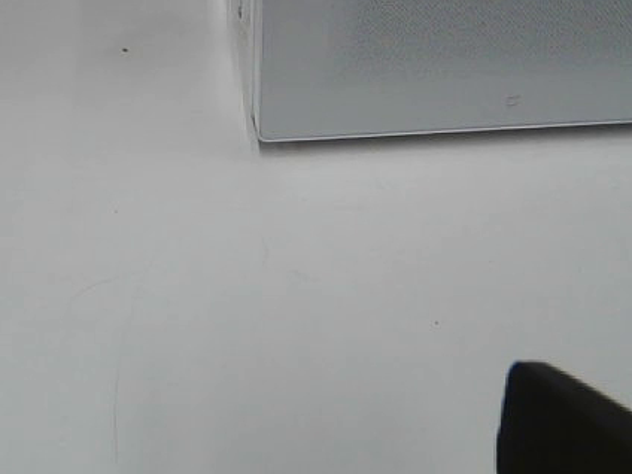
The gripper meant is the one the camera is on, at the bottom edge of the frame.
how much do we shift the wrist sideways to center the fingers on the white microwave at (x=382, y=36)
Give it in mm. right by 114
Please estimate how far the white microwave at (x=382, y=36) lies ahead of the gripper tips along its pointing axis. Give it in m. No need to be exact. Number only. 0.39
